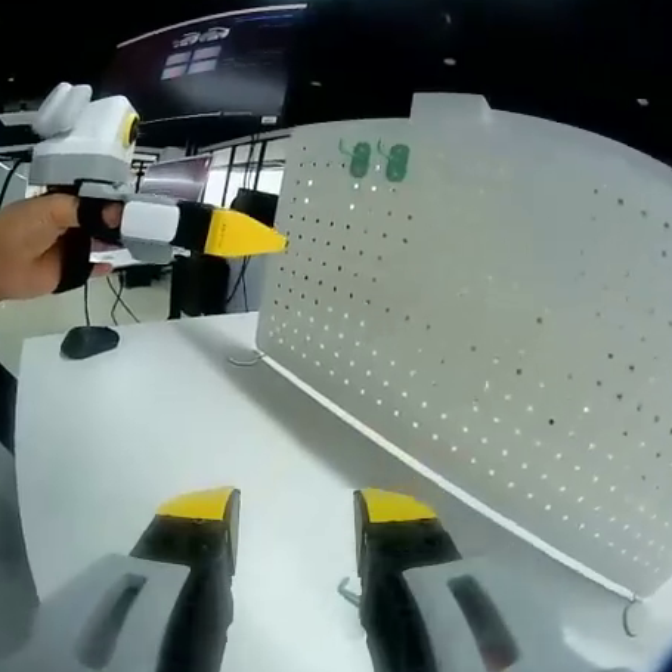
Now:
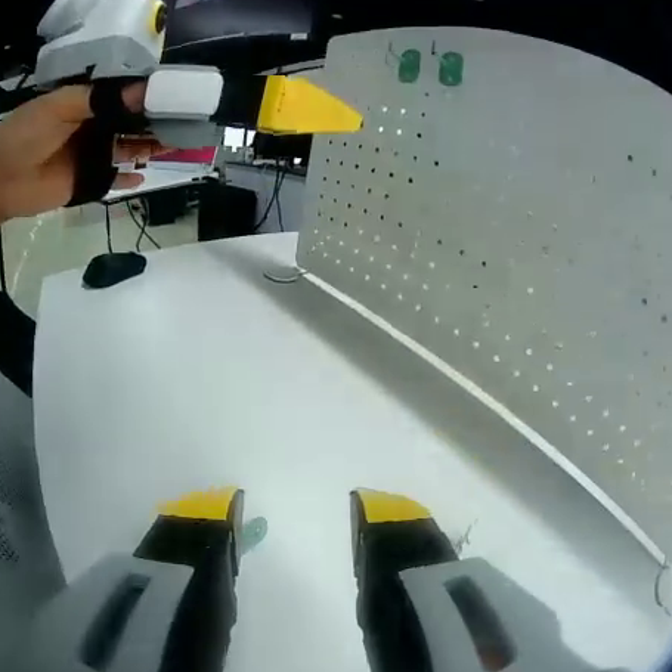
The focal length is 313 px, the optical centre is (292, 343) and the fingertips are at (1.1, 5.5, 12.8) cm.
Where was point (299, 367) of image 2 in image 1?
[251, 447]
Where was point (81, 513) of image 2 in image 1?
[60, 551]
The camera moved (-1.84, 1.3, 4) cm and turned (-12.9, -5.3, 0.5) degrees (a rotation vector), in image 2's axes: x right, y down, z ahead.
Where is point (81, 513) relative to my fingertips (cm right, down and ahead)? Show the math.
In image 1: (60, 551)
Lens distortion: too large to triangulate
Depth by eye ≈ 14.3 cm
Right of the camera ≈ -13.4 cm
Down from the camera ≈ 10.8 cm
From the fingertips = (right, down, depth) − fingertips = (-13.4, 10.8, 14.3) − (1.1, 5.5, 12.8) = (-14.5, 5.3, 1.5) cm
Between the fingers? no
